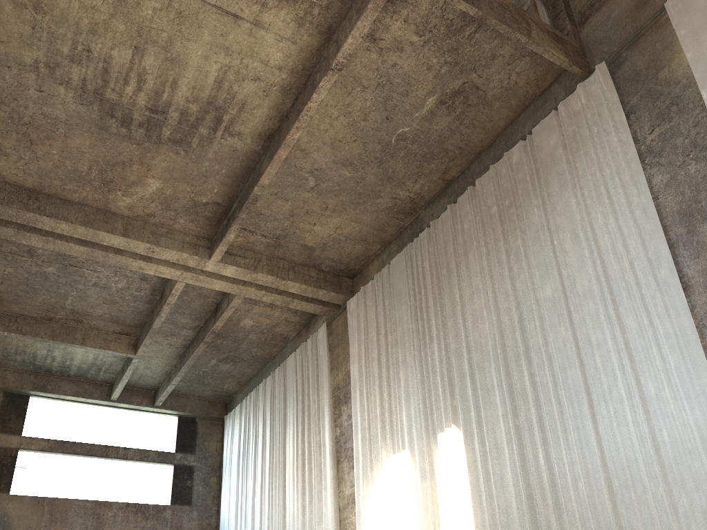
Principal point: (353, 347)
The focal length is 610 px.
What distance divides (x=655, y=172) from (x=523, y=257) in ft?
7.42

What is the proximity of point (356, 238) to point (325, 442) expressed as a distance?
15.8 ft

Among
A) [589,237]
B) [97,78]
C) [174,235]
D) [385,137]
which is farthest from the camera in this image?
[174,235]

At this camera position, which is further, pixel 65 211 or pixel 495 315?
pixel 65 211

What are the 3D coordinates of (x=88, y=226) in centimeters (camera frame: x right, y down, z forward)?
(-527, -239, 1206)

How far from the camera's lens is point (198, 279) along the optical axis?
1382 cm

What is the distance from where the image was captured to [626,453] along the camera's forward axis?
7323mm

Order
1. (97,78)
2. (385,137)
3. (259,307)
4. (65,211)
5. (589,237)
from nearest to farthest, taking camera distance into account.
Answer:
1. (589,237)
2. (97,78)
3. (385,137)
4. (65,211)
5. (259,307)

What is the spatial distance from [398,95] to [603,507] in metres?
7.12

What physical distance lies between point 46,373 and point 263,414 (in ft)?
23.6

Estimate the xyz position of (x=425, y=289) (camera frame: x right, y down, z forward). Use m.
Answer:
(1.41, -1.13, 11.88)

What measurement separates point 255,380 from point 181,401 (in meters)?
3.18

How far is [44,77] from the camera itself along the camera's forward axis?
954 centimetres

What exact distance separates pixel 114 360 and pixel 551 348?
46.5 feet

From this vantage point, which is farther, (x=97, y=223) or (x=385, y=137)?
(x=97, y=223)

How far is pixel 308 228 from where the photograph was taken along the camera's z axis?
43.4ft

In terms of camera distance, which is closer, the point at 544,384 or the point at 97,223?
the point at 544,384

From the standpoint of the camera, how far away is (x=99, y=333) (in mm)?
16870

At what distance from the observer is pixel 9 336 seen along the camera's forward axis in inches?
668

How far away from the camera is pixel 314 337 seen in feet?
52.5

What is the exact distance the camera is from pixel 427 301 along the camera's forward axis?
11757mm

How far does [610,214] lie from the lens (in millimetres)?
8230

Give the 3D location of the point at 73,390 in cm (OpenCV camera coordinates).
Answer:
(-902, 139, 1955)
